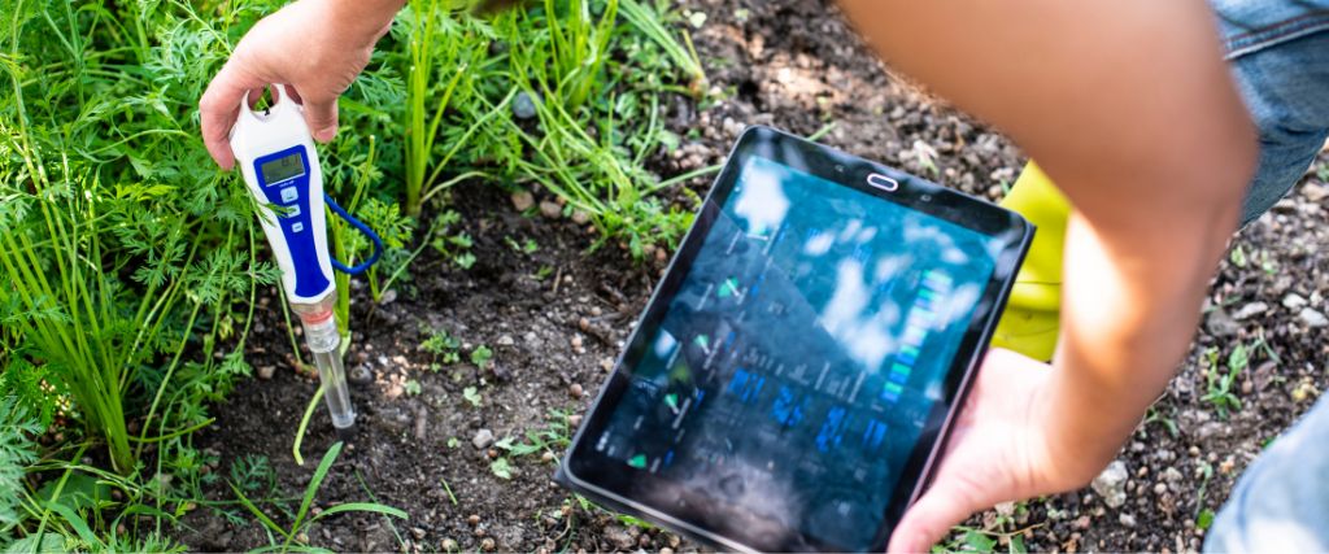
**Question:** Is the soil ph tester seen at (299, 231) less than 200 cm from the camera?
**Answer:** Yes

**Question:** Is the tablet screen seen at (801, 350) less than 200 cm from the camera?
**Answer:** Yes

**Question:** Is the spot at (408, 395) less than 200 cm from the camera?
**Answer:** Yes

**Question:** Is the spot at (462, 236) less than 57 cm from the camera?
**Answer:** No

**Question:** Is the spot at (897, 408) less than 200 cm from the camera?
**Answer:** Yes

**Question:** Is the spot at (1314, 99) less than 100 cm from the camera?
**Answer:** Yes

